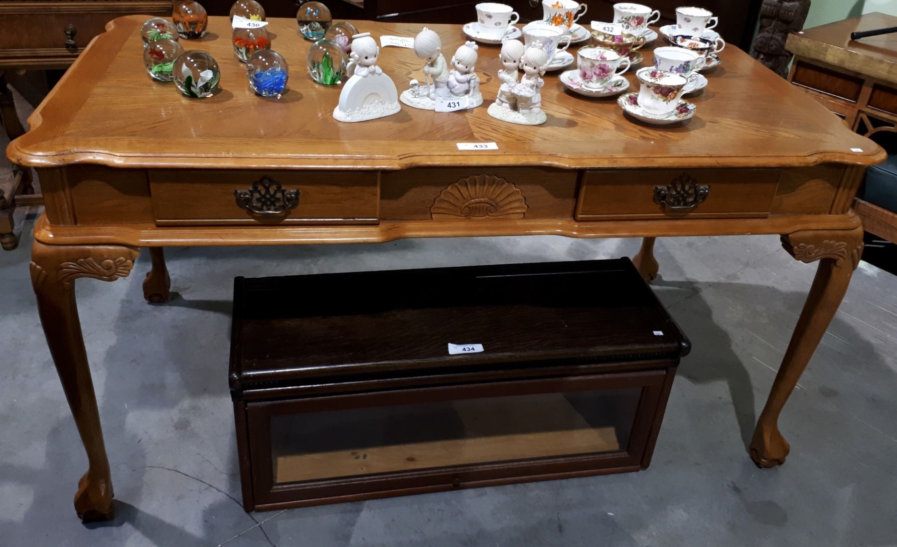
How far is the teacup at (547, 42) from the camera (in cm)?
156.1
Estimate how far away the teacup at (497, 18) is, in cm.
179.0
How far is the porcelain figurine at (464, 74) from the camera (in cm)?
140.1
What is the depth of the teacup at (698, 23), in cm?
178.6
